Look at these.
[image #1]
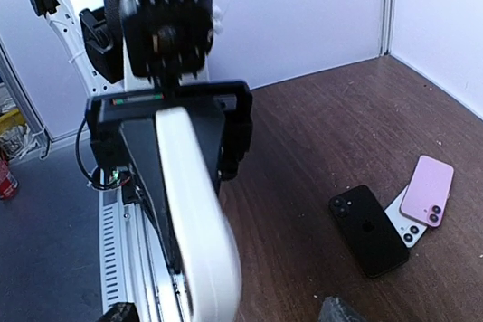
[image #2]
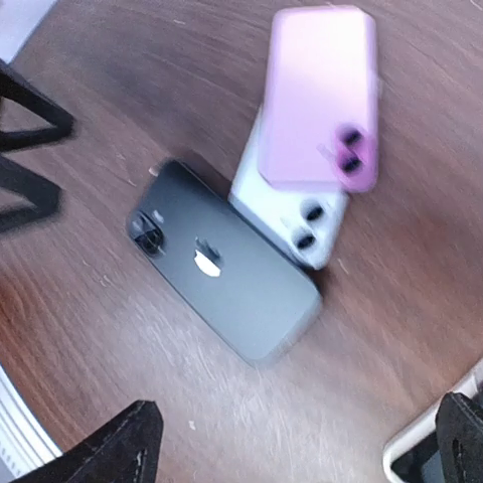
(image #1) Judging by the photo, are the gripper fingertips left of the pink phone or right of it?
left

